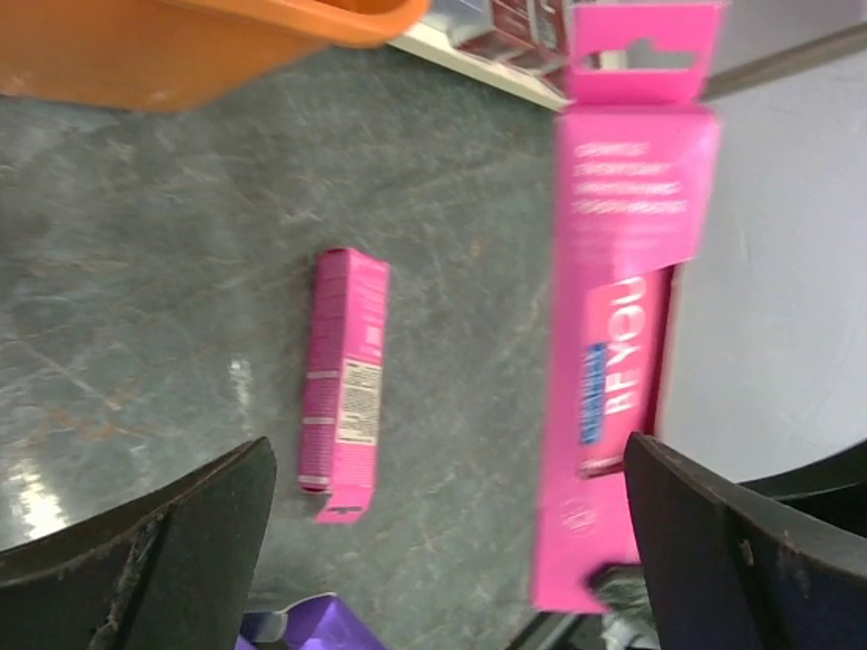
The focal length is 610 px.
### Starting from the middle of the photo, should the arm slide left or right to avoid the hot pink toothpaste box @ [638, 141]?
left

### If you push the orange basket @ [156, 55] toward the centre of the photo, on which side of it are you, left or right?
left

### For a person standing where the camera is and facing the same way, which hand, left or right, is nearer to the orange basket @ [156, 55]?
left

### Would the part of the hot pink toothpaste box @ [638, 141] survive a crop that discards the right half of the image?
no

